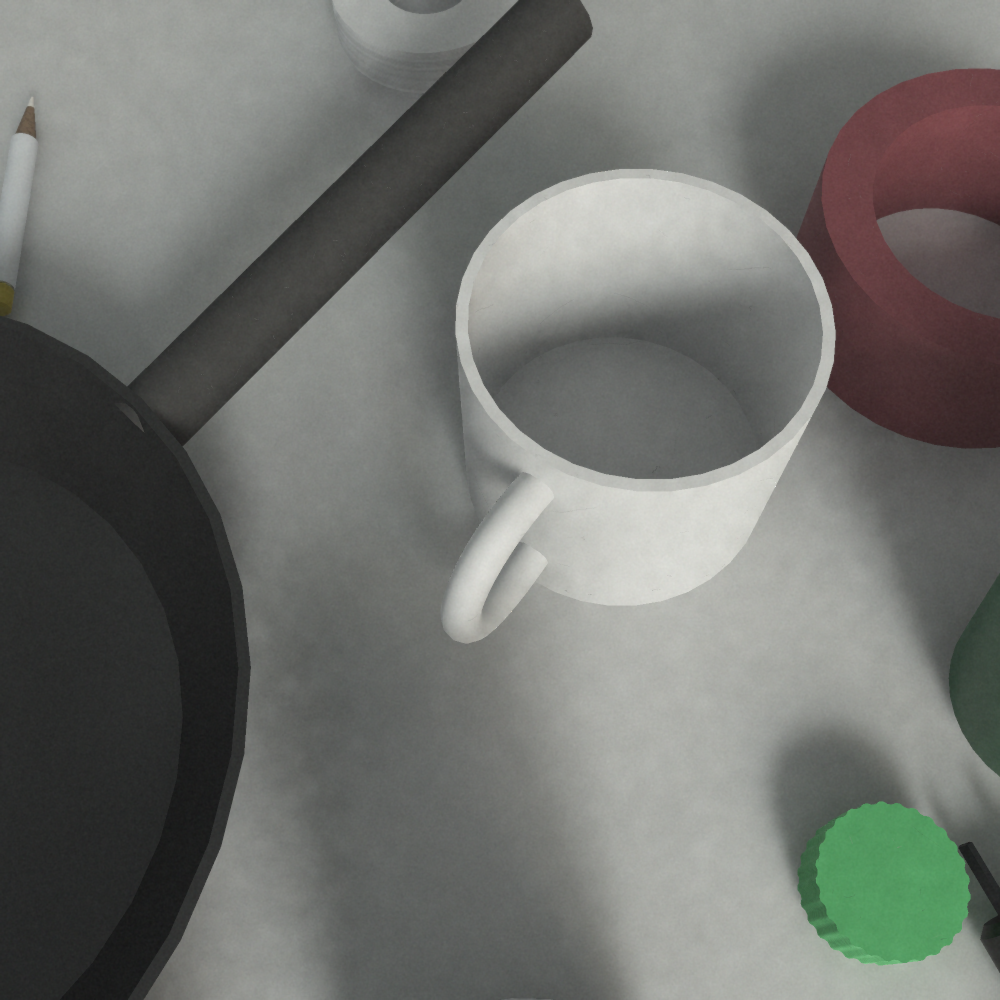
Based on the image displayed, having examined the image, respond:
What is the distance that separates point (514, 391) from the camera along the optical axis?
0.350 m

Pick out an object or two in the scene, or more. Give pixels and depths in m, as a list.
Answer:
- mug (628, 384): 0.351 m
- pen (16, 203): 0.375 m

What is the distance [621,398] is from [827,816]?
134mm

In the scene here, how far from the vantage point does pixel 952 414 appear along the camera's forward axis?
329mm

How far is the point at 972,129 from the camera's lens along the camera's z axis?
1.140 feet

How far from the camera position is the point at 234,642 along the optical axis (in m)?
0.276

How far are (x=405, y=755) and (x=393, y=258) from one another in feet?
0.538

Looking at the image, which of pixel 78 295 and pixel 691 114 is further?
pixel 691 114

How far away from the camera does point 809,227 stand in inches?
13.31

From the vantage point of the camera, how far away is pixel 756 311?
31.0 centimetres

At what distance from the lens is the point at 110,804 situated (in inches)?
11.81

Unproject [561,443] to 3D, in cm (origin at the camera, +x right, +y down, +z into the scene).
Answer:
(1.9, -1.7, 34.2)

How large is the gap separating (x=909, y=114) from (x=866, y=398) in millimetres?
85

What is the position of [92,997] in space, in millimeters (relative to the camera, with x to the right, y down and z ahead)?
(-95, 116, 264)

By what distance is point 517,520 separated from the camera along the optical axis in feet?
0.855

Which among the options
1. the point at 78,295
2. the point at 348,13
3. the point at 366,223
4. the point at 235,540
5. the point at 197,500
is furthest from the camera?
the point at 348,13

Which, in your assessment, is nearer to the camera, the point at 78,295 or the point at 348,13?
the point at 78,295

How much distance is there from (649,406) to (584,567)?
0.069 m
